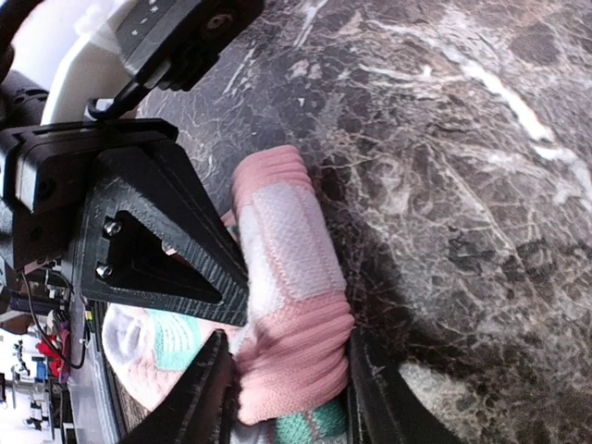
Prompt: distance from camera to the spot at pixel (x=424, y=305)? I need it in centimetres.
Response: 8.1

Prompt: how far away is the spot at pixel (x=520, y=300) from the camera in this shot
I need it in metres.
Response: 0.061

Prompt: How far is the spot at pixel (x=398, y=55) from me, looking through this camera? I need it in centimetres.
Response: 10.3

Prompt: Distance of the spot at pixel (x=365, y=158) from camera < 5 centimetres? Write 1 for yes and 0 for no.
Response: 0

